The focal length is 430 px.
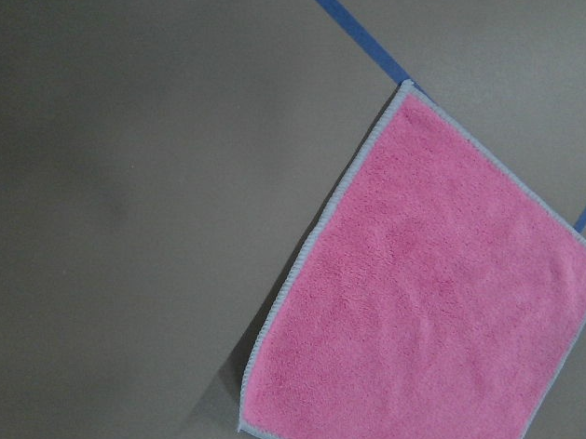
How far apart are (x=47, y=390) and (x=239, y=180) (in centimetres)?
15.8

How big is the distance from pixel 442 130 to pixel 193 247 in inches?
7.14

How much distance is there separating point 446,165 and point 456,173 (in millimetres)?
11

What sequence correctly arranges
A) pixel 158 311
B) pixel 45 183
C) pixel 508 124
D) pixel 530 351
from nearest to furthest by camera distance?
pixel 45 183
pixel 158 311
pixel 508 124
pixel 530 351

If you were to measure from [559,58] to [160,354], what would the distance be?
345 millimetres

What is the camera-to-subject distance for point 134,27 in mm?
231

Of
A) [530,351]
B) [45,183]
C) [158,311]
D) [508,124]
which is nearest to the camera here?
[45,183]

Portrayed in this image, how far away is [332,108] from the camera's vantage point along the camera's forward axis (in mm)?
269

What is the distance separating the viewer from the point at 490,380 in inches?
12.91

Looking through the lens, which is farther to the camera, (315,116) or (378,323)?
(378,323)

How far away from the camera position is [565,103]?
325 millimetres

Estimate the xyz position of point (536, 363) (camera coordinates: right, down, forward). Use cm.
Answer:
(19.3, 11.4, 34.1)

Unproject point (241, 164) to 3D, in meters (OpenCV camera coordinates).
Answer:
(-0.030, -0.033, 0.256)

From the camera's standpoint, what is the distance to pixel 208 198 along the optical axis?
253mm

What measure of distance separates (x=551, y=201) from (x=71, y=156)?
331mm

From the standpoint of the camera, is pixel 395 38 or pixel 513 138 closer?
pixel 395 38

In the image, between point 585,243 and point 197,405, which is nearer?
point 197,405

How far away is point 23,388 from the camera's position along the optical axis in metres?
0.234

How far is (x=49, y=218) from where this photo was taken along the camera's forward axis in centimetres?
22.9

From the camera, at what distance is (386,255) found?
291 mm

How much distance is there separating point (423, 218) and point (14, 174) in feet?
0.804

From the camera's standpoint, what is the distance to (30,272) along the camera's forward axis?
0.229 m

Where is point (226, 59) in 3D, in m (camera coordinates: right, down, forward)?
(-0.038, -0.091, 0.247)
